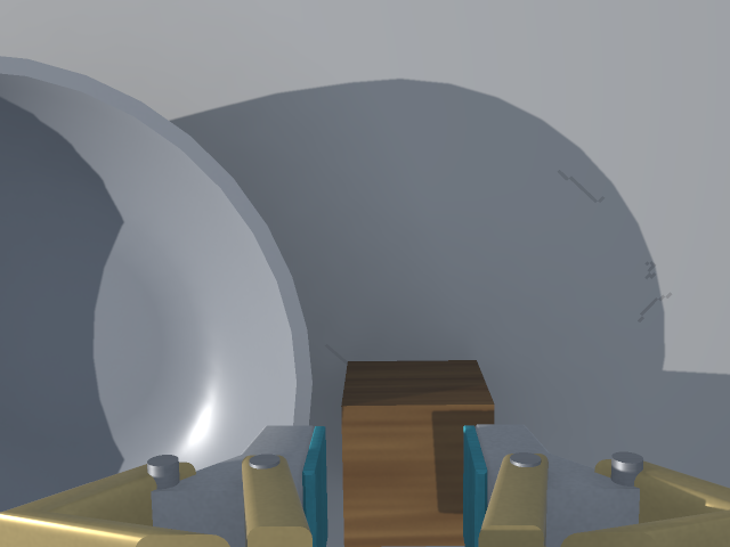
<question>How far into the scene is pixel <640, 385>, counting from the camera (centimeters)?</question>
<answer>approx. 18.4 cm</answer>
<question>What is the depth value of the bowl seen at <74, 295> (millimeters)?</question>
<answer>approx. 179 mm</answer>
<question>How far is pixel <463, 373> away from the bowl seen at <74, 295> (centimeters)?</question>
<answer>approx. 8.8 cm</answer>
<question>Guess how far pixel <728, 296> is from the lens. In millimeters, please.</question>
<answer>approx. 180 mm</answer>
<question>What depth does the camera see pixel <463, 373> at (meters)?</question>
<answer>approx. 0.174 m</answer>
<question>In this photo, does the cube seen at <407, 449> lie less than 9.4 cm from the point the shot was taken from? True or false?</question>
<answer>false</answer>
